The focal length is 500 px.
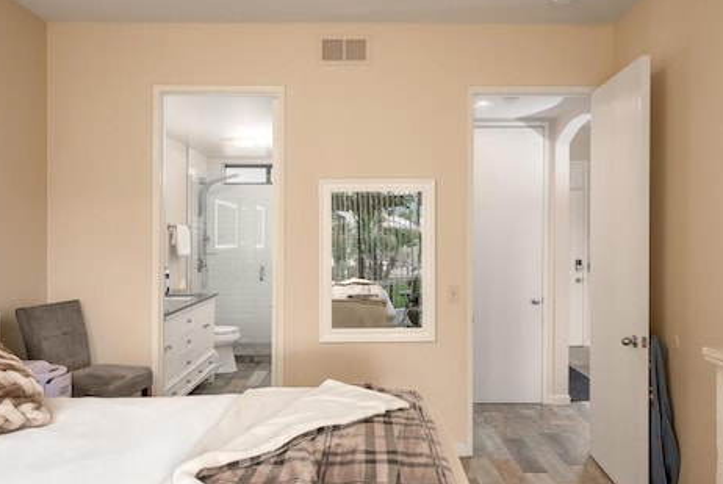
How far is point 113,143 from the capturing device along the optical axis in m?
3.34

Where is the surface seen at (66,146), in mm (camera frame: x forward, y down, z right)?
(3359, -619, -1917)

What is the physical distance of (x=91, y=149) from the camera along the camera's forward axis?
335 cm

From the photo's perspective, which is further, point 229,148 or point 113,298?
point 229,148

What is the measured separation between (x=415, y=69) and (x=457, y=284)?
1.43 meters

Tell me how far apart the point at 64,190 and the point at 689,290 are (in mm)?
3750

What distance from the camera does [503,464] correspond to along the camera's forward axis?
311 cm

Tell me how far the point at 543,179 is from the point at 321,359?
2.59m

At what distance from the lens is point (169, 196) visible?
17.9 feet

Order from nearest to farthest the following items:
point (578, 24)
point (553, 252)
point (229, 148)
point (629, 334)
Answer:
point (629, 334) < point (578, 24) < point (553, 252) < point (229, 148)

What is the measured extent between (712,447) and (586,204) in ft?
16.5

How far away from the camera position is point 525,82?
10.7ft

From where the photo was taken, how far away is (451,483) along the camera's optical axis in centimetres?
127

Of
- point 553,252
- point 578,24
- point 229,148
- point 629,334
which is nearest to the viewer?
point 629,334

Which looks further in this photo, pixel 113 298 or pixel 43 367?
pixel 113 298

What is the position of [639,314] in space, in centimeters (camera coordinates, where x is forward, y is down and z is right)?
(251, 37, 143)

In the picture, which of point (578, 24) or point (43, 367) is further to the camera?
point (578, 24)

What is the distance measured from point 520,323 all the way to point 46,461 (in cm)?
369

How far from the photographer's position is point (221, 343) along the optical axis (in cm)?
544

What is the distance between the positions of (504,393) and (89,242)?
3.46m

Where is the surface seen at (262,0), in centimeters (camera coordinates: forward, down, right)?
(301, -142, -58)

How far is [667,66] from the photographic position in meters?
2.65

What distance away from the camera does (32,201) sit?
323 centimetres
